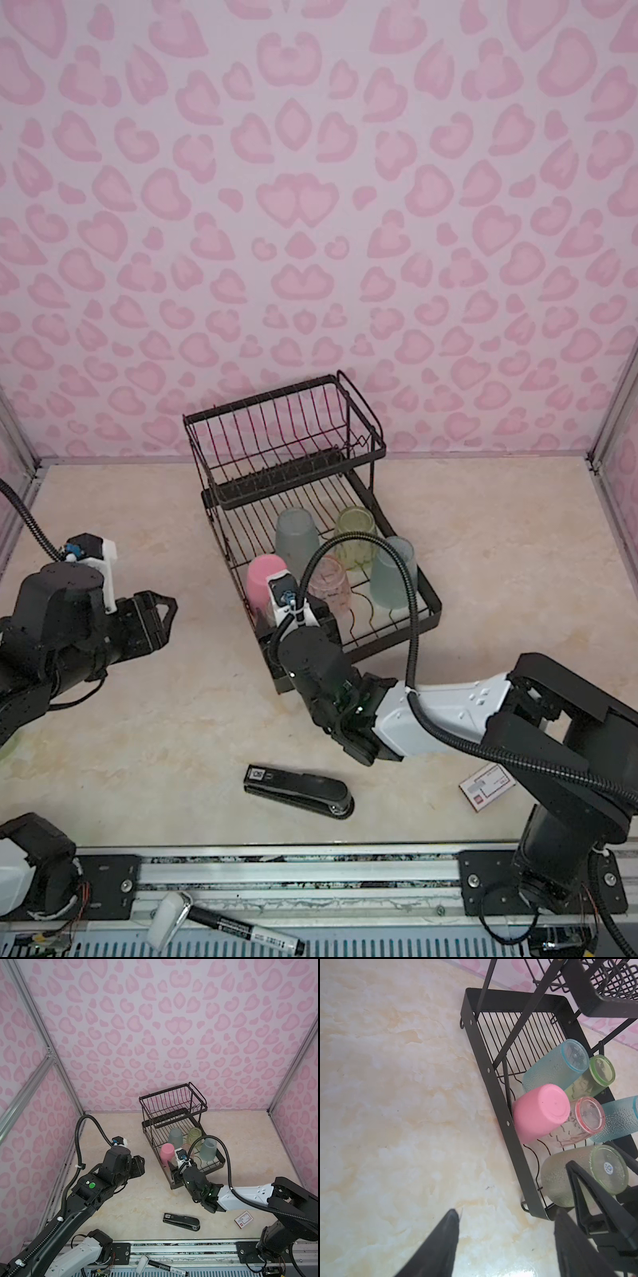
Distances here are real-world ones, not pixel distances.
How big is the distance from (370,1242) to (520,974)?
0.609 m

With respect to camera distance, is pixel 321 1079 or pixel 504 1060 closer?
pixel 504 1060

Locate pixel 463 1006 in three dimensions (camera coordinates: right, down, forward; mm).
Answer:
(-28, -205, 357)

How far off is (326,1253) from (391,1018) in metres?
0.348

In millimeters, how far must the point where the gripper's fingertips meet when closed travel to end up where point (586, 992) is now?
173

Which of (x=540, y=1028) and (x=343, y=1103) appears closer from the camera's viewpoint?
(x=343, y=1103)

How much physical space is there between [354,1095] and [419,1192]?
0.558 ft

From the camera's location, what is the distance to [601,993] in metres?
0.135

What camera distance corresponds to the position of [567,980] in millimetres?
150

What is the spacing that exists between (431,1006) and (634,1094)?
63.9cm

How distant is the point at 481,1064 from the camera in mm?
341

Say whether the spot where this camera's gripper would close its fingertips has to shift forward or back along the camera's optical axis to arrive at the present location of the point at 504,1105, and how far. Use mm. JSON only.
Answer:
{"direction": "forward", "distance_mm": 200}

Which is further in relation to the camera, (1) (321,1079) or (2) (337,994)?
(2) (337,994)

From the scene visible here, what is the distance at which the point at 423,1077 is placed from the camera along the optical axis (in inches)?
13.47

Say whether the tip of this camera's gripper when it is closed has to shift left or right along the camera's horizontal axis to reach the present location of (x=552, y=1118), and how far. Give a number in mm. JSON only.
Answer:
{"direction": "right", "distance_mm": 88}

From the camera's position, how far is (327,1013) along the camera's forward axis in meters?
0.332

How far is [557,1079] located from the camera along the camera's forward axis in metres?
0.290

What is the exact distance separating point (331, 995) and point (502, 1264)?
50.7 centimetres

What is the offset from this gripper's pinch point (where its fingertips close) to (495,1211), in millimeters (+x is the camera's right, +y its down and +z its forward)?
(15, 101, 211)

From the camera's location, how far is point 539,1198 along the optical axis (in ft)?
0.834

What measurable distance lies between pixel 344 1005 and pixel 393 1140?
0.778 feet

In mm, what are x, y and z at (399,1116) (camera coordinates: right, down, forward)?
(-125, -2, 312)

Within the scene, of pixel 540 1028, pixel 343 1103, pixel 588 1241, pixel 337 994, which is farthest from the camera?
pixel 540 1028

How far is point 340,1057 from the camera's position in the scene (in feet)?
1.038

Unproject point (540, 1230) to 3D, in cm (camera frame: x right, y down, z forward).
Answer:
(11.5, 19.6, 31.5)

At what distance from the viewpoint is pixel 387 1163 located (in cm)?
28.9

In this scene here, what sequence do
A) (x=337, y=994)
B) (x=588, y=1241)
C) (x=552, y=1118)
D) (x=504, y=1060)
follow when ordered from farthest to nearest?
(x=337, y=994)
(x=504, y=1060)
(x=552, y=1118)
(x=588, y=1241)
